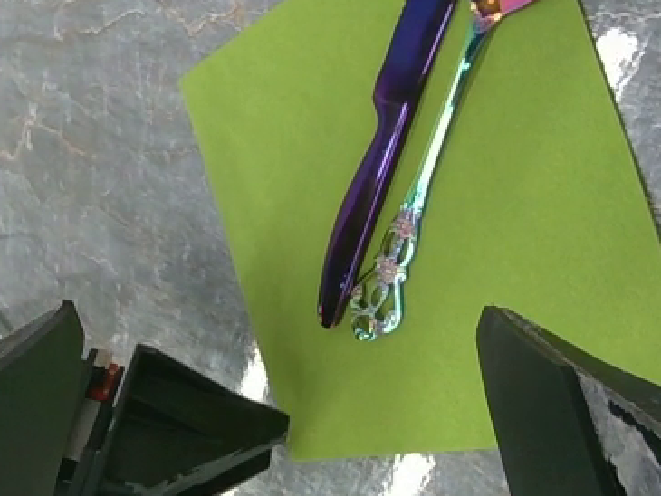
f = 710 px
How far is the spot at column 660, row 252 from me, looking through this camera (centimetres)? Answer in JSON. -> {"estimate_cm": 22.5}
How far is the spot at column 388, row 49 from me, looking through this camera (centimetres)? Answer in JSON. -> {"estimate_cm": 27.4}
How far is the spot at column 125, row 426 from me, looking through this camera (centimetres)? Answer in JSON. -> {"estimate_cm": 28.6}
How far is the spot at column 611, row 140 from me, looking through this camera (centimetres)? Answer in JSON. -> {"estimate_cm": 22.9}
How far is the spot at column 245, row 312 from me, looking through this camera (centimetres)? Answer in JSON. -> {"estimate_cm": 36.1}
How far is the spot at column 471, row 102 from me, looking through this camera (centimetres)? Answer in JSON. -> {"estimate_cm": 25.7}
